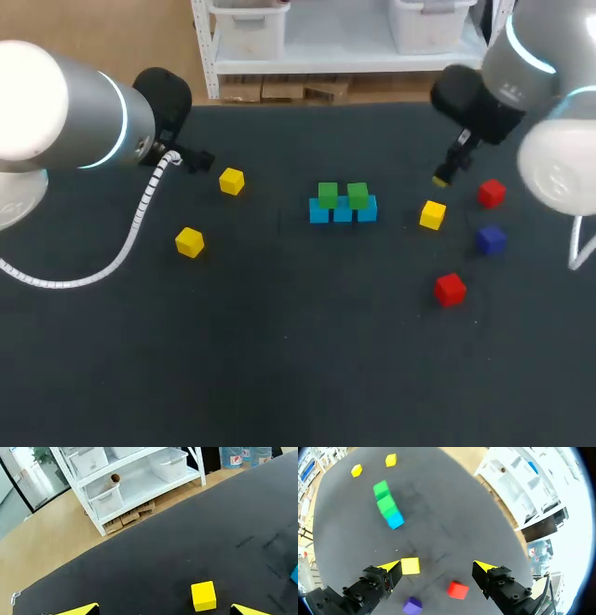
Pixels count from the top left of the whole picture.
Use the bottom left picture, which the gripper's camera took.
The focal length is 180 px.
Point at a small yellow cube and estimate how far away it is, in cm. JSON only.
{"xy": [204, 596], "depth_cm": 21.9}
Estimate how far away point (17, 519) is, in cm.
241.6
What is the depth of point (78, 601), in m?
0.292
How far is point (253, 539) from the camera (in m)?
0.294
